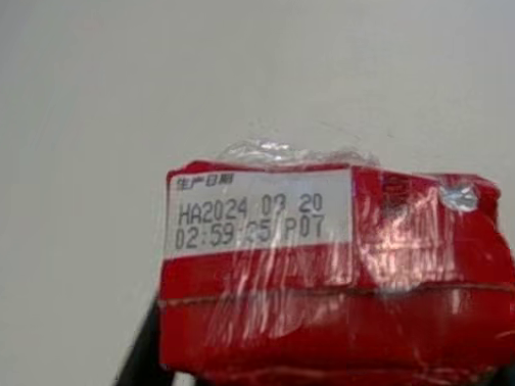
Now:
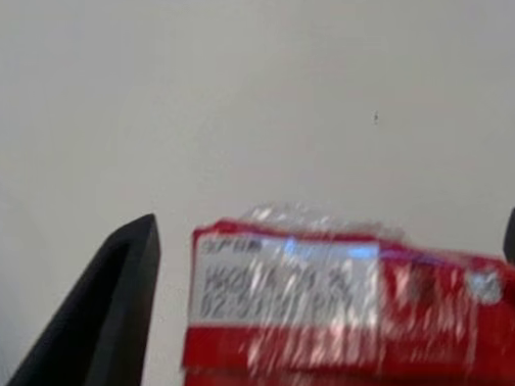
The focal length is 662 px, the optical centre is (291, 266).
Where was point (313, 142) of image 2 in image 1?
out of view
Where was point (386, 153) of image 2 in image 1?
out of view
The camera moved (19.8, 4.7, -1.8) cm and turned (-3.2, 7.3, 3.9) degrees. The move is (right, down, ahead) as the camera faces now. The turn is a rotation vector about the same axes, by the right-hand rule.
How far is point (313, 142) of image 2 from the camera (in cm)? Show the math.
In image 1: out of view, so can't triangulate
Depth by eye ≈ 20.0 cm
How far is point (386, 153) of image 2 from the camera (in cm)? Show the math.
In image 1: out of view, so can't triangulate
Depth by eye ≈ 19.9 cm
